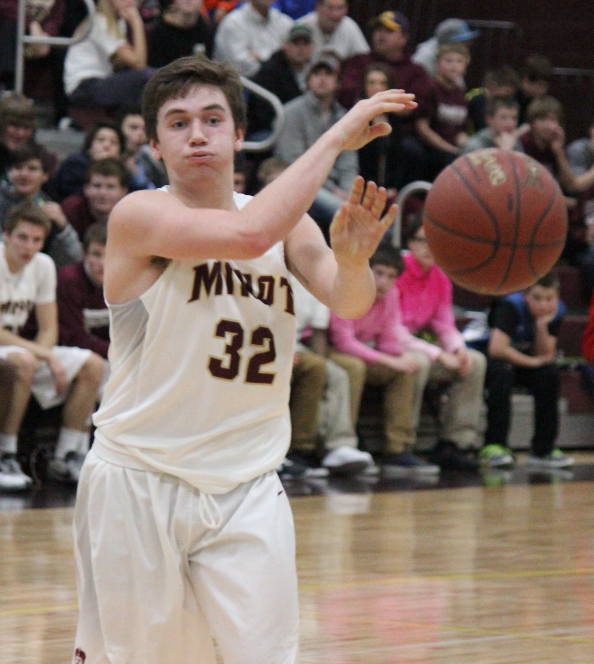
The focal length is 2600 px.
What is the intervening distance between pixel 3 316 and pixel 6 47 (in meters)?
3.81

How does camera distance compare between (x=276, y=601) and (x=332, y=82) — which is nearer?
(x=276, y=601)

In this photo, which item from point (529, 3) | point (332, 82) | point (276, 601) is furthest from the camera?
point (529, 3)

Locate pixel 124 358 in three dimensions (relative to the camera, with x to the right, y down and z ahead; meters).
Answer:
(-0.36, 0.06, 5.46)

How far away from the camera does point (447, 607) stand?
350 inches

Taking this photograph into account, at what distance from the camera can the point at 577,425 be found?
19.6 metres

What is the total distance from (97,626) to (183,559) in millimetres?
256

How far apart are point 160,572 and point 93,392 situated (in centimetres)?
916

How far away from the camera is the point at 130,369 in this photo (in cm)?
545

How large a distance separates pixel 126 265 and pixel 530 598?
13.6 feet

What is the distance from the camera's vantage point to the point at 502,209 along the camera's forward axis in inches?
413

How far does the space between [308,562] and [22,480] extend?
12.4 feet

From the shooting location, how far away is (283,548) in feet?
17.3

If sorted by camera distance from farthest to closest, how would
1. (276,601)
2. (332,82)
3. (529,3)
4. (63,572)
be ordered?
1. (529,3)
2. (332,82)
3. (63,572)
4. (276,601)

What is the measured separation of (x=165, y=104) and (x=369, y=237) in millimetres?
531

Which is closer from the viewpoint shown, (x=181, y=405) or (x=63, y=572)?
(x=181, y=405)

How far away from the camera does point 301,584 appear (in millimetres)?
9609

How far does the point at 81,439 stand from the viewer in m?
14.3

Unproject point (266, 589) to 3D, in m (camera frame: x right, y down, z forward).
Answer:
(-0.06, 0.51, 5.15)

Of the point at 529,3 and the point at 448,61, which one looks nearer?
the point at 448,61

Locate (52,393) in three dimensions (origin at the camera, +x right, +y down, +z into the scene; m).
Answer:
(-1.35, 0.34, 14.29)

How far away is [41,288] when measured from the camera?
14.4 meters

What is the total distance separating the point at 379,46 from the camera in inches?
810
